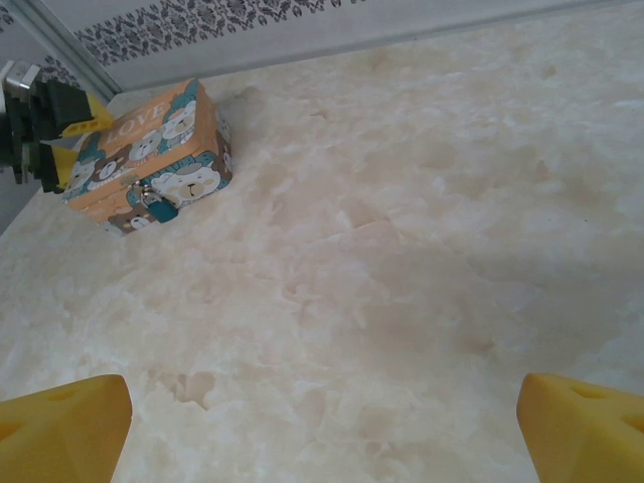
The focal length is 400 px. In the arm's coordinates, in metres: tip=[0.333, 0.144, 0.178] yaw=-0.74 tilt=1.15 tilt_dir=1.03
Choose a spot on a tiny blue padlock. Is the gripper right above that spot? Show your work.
Tiny blue padlock: at (159, 206)
Going straight down, the gripper lands at: (445, 481)
Offset right in the image ≈ -0.256 m
Offset up in the image ≈ 0.276 m
Image right, in the arm's axes = (cos(yaw), sin(yaw)) = (cos(-0.74), sin(-0.74)) = (0.738, -0.674)
Image up, in the arm's axes = (-sin(yaw), cos(yaw)) = (0.674, 0.738)
Move = offset right × image right + offset up × image up = -0.256 × (0.738, -0.674) + 0.276 × (0.674, 0.738) = (-0.003, 0.376) m
Goal = tip + move = (0.333, 0.144) + (-0.003, 0.376) = (0.330, 0.520) m
Distance to move = √((-0.003)² + 0.376²) = 0.376 m
Lined up (within 0.02 m)? 0.376 ≥ 0.02, so no
